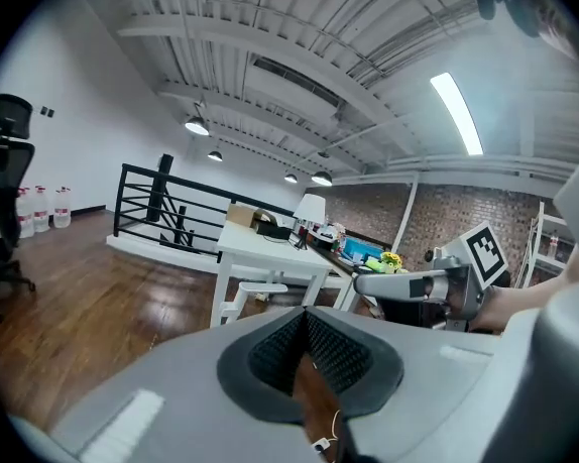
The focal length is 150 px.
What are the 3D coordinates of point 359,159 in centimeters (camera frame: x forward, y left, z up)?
(385.3, -196.7, 206.0)

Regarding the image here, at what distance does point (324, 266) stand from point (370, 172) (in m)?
4.019

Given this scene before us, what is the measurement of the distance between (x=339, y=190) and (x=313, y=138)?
81.68 inches

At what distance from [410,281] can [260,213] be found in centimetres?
106.8

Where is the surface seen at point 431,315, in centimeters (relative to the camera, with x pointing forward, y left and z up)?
(13.8, -18.5, -11.1)

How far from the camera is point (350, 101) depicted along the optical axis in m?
1.613

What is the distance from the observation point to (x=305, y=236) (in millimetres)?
1028

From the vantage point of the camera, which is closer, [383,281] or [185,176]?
[383,281]

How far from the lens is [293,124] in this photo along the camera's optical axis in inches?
123.07

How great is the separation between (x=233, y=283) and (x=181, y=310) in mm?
708

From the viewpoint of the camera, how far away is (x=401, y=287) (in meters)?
0.136

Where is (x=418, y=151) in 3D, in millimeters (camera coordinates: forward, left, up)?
(2088, -2352, 1507)

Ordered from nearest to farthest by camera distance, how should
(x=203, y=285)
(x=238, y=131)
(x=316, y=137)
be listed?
(x=203, y=285)
(x=316, y=137)
(x=238, y=131)

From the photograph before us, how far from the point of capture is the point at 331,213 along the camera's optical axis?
196.94 inches

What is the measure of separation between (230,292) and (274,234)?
910 mm

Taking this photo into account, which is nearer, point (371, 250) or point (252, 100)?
point (371, 250)

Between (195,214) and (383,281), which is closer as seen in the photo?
(383,281)

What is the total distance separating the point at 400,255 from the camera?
2.506m

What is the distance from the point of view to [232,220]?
1189 mm

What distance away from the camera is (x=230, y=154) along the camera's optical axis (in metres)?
5.178

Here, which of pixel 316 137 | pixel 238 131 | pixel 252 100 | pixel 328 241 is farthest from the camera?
pixel 238 131

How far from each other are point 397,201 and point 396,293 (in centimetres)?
354.2

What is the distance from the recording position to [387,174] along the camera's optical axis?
3.043 metres
